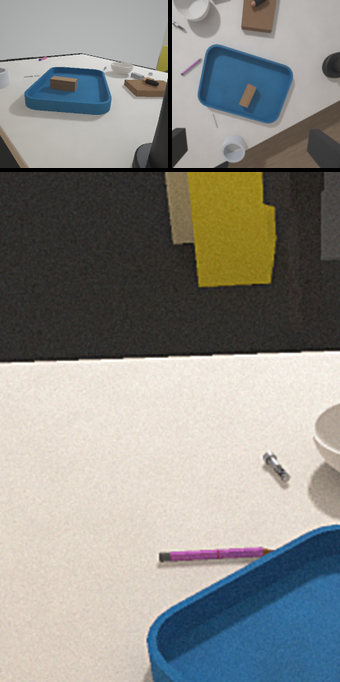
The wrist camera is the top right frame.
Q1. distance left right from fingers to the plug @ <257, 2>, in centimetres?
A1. Right: 2.6 cm.

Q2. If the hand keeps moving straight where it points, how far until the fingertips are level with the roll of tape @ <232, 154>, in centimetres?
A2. 29.0 cm.

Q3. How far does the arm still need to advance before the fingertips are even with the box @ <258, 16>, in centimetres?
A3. 27.9 cm.

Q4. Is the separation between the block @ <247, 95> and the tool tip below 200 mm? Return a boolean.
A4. False

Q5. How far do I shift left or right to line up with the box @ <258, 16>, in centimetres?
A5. Right: 3.3 cm.

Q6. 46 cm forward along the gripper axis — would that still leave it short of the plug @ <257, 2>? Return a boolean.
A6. False

